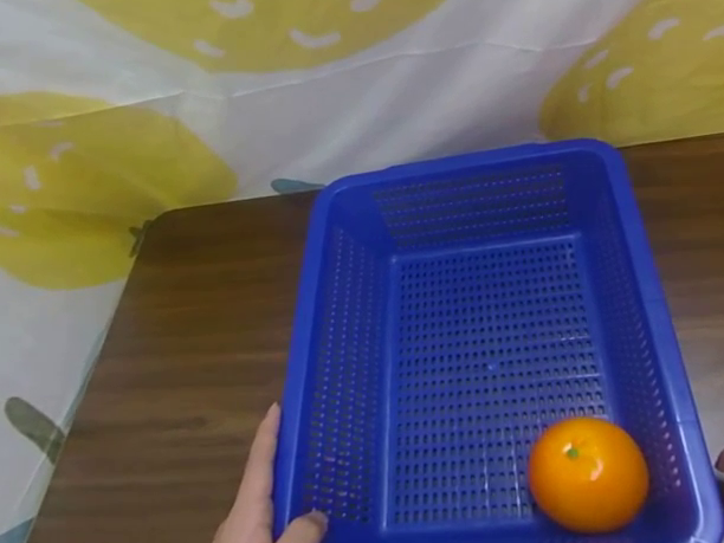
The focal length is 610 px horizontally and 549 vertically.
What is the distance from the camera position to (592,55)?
46.0 centimetres

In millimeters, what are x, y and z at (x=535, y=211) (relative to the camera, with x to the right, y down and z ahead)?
(159, -60, 540)

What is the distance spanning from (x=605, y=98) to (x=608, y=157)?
0.106 metres

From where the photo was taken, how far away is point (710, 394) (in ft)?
1.453

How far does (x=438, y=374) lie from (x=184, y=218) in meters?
0.395

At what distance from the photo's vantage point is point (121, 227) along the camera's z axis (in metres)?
0.726

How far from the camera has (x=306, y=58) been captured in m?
0.484

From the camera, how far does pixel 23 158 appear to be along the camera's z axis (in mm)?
579

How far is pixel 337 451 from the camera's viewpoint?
0.462 metres

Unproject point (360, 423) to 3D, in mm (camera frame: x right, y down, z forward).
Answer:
(0, 131, 496)

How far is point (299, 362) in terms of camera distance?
46.1 cm

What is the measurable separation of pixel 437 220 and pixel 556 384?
193 millimetres

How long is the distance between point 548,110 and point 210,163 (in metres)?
0.342

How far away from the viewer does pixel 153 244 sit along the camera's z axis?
746mm

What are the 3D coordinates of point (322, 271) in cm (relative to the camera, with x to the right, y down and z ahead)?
(-3.1, -0.1, 50.7)

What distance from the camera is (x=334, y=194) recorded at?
0.540 metres

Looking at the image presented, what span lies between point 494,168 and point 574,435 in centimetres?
25.2

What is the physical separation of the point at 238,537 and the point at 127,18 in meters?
0.390
